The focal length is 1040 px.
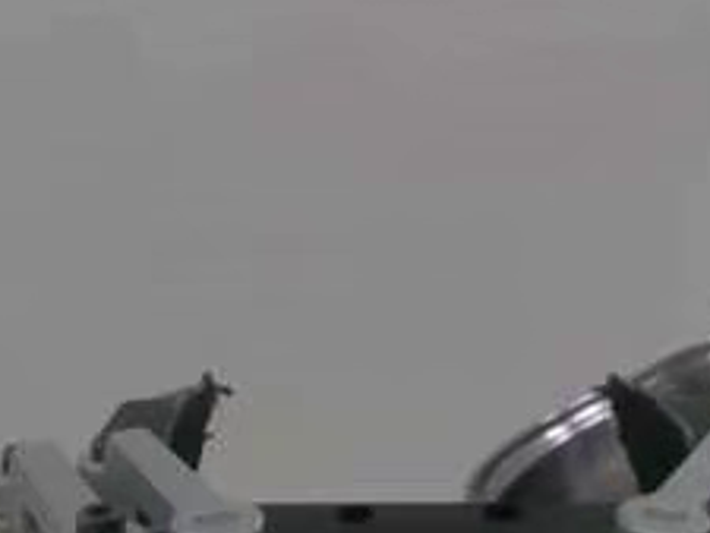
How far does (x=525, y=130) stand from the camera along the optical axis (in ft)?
2.242

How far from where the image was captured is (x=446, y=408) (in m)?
0.666

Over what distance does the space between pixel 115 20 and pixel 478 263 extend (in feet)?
0.921

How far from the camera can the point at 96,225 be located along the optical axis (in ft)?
2.126

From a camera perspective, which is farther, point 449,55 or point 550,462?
point 449,55

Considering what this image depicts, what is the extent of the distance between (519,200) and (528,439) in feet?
0.975

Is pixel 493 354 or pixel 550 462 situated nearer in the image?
pixel 550 462

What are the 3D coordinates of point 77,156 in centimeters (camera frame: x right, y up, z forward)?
(-17.4, 7.0, 64.8)

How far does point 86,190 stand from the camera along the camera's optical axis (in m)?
0.648

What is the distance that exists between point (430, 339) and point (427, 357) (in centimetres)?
1.2

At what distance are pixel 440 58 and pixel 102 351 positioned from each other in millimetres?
286

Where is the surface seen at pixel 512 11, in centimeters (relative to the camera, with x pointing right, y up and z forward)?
(10.6, 17.2, 68.8)

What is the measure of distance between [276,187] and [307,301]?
7.5 centimetres

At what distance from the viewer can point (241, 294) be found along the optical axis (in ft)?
2.152

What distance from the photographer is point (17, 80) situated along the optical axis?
25.45 inches

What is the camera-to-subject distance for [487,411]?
26.33 inches

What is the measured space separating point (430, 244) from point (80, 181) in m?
0.225

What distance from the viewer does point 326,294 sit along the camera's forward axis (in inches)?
26.07

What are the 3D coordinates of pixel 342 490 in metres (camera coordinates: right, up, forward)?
(-0.008, -0.137, 0.658)

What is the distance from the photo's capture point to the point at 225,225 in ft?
2.156

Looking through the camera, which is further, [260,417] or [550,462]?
[260,417]
